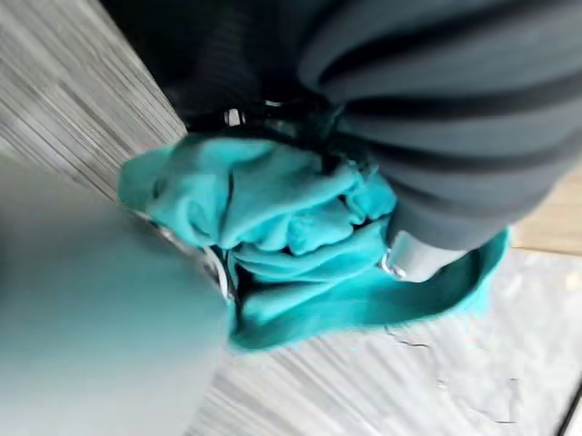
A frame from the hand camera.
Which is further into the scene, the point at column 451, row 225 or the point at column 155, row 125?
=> the point at column 155, row 125
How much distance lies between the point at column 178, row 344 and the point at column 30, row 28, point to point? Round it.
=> approx. 65 centimeters
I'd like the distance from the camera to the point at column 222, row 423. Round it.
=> approx. 63 centimeters
